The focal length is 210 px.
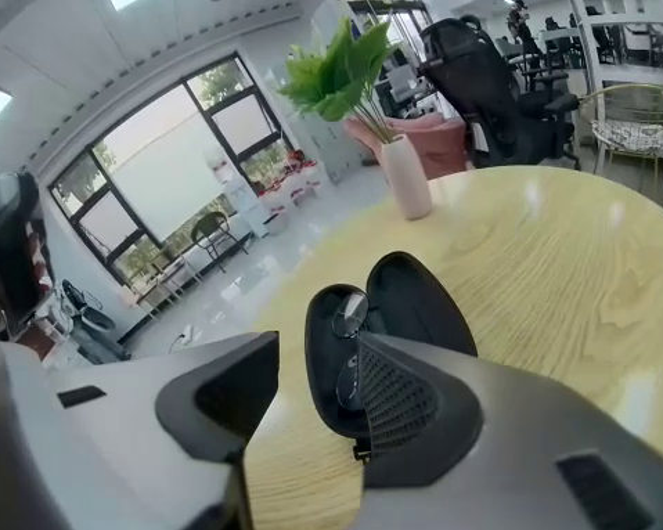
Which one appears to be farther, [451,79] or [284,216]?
[284,216]

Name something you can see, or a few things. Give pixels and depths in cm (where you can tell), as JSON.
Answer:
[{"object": "glasses", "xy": [349, 318]}, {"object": "case", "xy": [422, 302], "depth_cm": 18.7}]

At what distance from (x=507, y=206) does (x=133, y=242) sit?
3779 millimetres

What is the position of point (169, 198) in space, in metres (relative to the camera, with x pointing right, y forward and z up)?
(-2.328, 2.423, 0.892)

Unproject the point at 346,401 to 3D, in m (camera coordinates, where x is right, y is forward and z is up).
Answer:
(0.013, 0.156, -0.109)

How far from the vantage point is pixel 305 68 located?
0.550 feet

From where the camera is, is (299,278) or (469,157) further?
(469,157)

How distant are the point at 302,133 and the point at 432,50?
231.6cm

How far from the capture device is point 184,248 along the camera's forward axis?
9.034 feet

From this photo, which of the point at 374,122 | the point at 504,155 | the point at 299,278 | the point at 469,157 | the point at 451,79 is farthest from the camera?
the point at 469,157

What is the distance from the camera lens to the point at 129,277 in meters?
2.412

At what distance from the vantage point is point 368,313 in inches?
8.66

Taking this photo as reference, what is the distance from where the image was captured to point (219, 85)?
213.5 cm

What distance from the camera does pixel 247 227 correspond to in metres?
2.792

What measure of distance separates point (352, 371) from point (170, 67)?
142.19 inches

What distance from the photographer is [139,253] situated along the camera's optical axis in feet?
7.953

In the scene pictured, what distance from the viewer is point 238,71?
7.120 feet

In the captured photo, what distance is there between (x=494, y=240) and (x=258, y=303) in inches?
71.10
